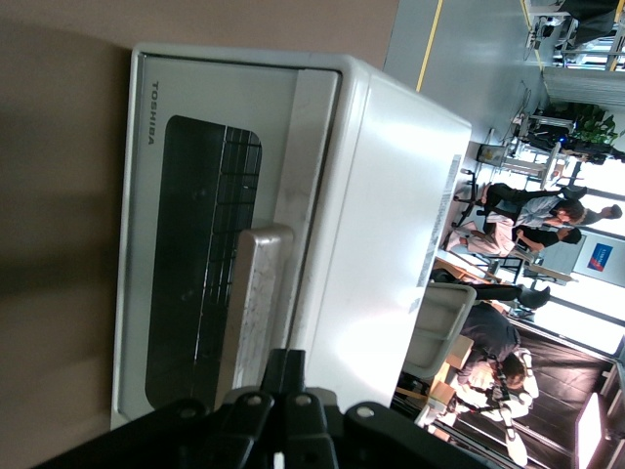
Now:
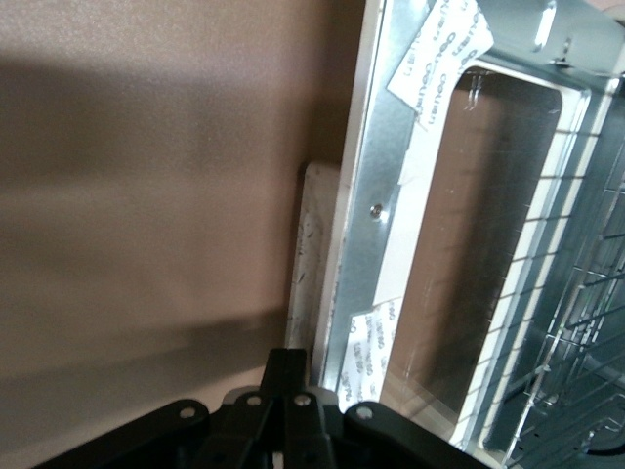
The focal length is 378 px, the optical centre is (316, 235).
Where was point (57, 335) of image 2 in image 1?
out of view
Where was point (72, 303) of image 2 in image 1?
out of view
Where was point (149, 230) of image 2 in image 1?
out of view
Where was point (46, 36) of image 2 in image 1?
out of view
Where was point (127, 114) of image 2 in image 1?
out of view
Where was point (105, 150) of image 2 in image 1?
out of view
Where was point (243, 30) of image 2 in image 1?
out of view
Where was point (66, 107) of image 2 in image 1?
out of view
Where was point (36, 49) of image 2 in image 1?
out of view
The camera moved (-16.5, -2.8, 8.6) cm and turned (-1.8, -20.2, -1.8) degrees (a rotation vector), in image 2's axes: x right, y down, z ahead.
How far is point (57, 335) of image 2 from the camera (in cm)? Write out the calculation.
Match in image 1: out of view, so can't triangulate
Depth ≈ 12.2 cm
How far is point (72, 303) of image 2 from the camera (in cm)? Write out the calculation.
Match in image 1: out of view, so can't triangulate
Depth ≈ 12.2 cm
